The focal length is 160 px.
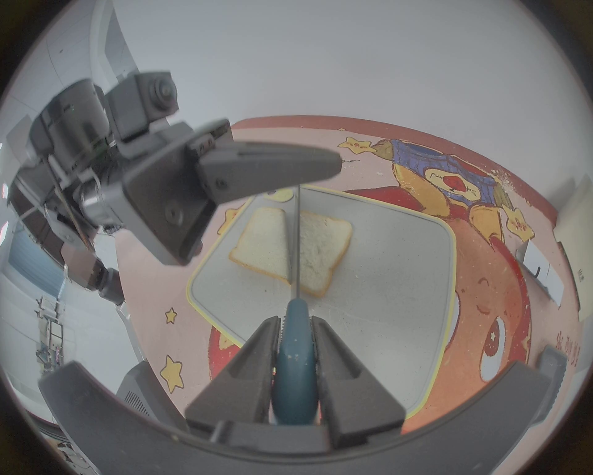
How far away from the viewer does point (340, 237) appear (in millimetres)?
156

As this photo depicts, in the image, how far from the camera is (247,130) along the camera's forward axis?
0.408m

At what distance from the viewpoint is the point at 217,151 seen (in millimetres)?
73

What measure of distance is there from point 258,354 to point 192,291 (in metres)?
0.149

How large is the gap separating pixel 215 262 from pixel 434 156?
15.29 inches

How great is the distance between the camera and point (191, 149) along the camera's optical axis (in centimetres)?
6.3

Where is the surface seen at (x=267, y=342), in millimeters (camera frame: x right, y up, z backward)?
(-13, -47, -63)

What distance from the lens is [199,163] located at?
0.067 metres

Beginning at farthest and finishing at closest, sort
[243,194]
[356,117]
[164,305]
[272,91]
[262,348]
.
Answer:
[272,91] > [356,117] > [164,305] > [243,194] > [262,348]

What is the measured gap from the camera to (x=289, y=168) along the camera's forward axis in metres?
0.074

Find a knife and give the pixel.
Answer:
[294, 365]

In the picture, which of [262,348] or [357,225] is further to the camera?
[357,225]

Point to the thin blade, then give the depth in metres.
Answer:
[294, 235], 0.166 metres

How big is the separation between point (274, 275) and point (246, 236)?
0.057 m

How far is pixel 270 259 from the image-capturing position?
0.152 metres

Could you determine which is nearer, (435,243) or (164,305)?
(435,243)

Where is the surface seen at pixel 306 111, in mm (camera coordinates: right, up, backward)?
(30, 354, -380)

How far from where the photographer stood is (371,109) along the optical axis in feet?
0.945

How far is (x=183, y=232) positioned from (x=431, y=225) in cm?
22.1
